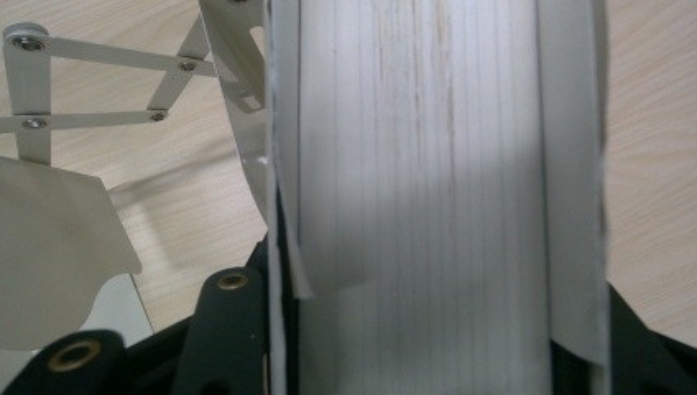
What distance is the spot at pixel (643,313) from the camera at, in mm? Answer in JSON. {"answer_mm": 274}
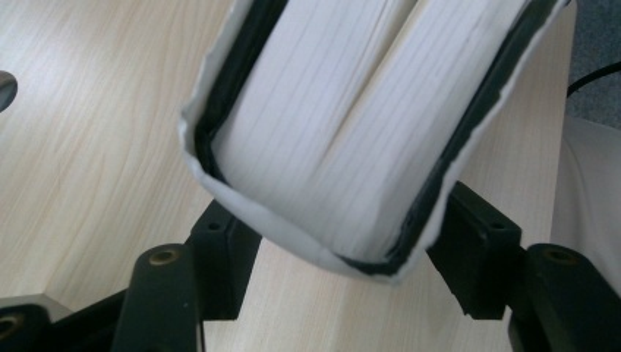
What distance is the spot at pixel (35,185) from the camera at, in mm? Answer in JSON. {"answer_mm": 277}
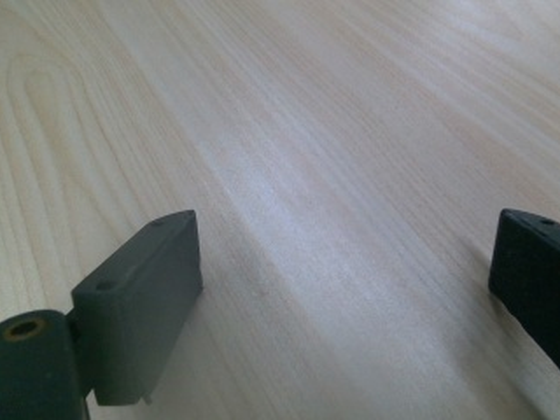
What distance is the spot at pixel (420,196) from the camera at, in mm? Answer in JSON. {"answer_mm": 114}
